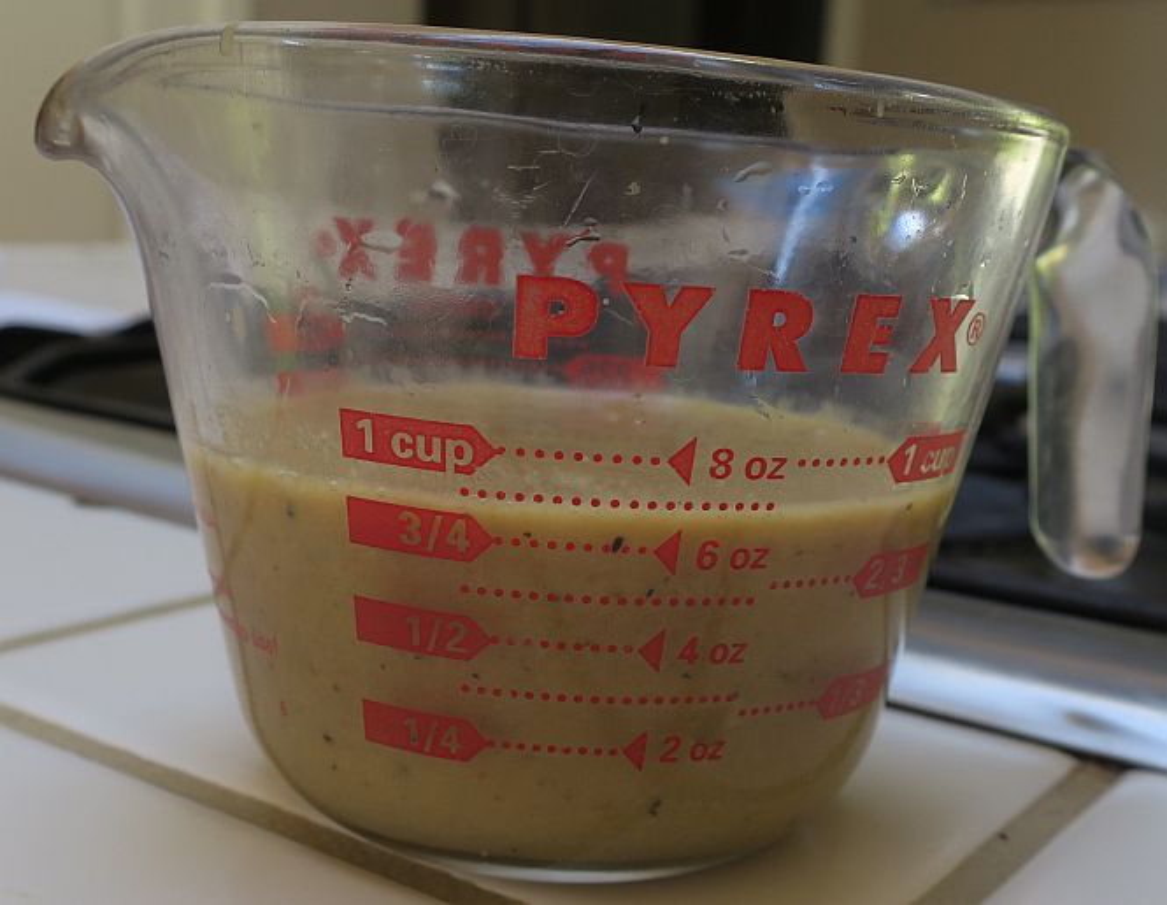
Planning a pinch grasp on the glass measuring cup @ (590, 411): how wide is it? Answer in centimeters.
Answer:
8.8
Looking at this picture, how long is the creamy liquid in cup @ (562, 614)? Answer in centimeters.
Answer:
7.3
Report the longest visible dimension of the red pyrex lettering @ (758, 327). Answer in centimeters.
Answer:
4.6
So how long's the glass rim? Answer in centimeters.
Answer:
10.1
